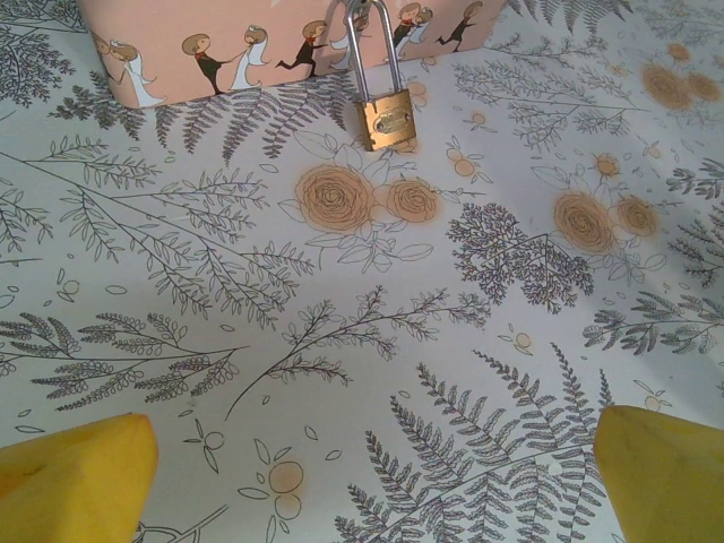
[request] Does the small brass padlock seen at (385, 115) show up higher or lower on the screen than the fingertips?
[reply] Higher
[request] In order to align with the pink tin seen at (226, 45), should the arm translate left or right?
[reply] Left
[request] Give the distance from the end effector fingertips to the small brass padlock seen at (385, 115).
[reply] Approx. 17.8 centimetres
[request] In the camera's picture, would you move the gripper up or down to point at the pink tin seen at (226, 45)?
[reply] Up
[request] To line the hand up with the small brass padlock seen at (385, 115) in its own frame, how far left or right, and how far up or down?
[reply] Right: 0.8 centimetres and up: 4.5 centimetres
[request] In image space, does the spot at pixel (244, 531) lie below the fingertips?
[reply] Yes
